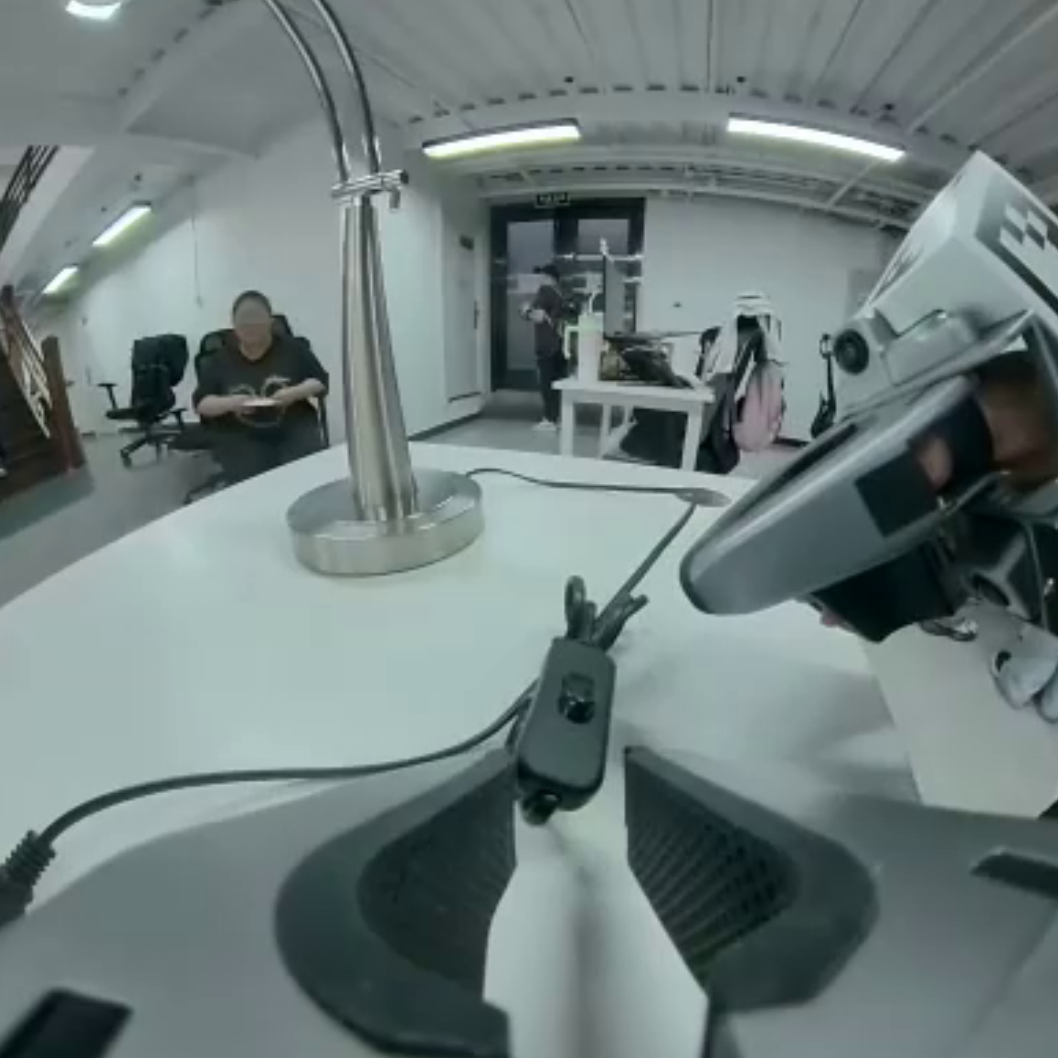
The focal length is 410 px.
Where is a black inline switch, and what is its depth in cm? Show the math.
Location: (566, 735)
Opposite edges: (520, 727), (608, 734)
Span in pixels = √((608 − 520)² + (734 − 727)²) = 88 px
True span ≈ 2.6 cm
Depth = focal length × true span / span in pixels = 410 × 2.6 / 88 = 12.1 cm
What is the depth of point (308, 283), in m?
2.467
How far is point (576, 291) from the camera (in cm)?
425.4
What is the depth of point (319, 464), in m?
0.495
